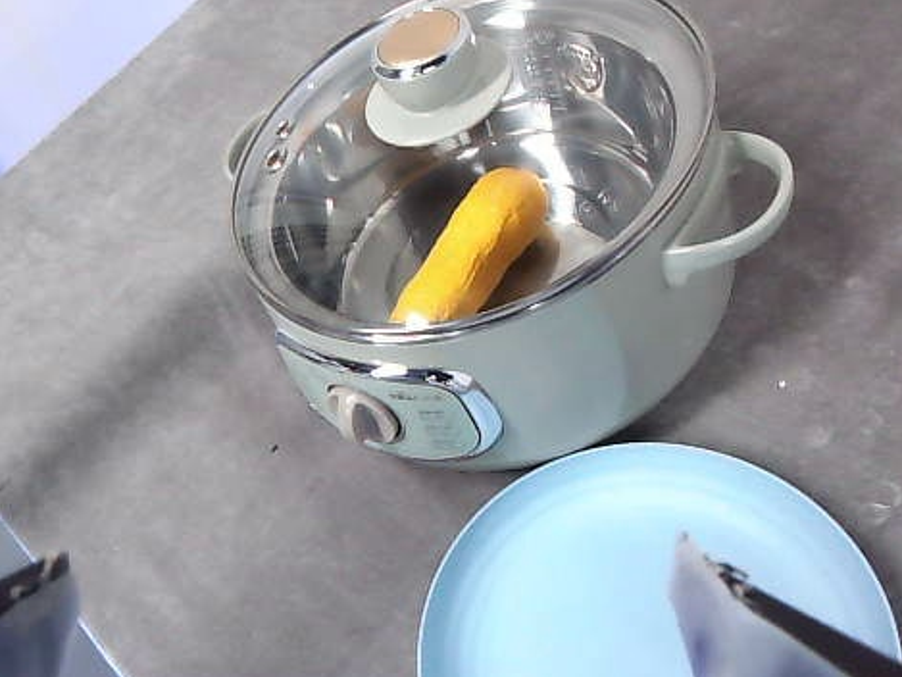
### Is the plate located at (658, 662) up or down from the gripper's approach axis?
Down

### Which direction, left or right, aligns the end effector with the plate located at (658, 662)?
Right

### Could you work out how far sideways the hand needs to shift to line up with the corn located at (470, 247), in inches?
Right 1.8 in

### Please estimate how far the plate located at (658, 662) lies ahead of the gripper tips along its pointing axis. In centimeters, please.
About 20.1 cm

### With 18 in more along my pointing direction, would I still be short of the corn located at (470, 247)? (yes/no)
No

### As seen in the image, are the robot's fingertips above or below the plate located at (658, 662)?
Above

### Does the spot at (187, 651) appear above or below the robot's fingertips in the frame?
Below

